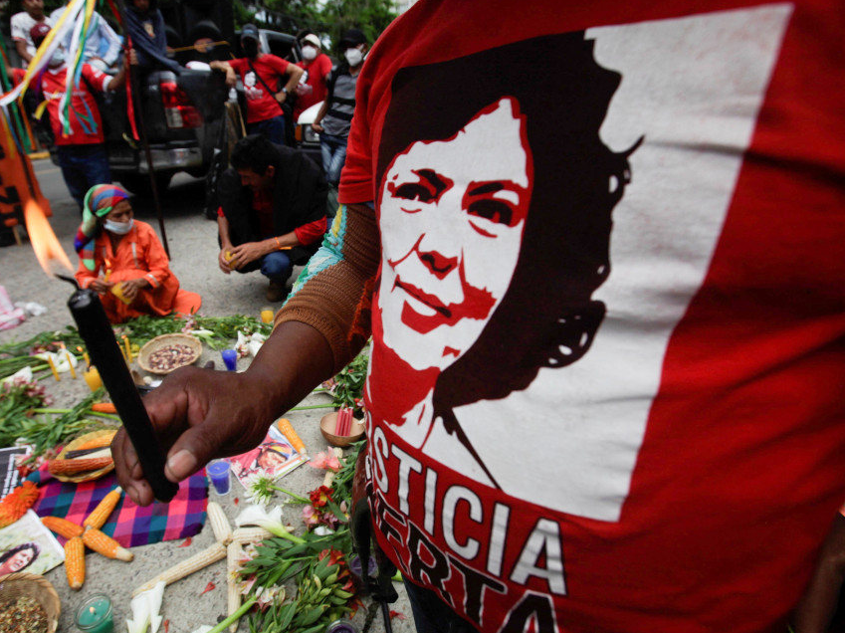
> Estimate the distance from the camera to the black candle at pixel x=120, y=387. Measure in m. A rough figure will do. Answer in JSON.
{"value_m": 0.54}
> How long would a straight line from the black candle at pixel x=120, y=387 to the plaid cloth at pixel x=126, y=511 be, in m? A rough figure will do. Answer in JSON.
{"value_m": 1.16}
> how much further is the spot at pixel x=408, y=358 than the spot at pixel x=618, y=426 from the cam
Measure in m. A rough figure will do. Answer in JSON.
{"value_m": 0.10}
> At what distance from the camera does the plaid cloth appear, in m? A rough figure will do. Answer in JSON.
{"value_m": 1.51}
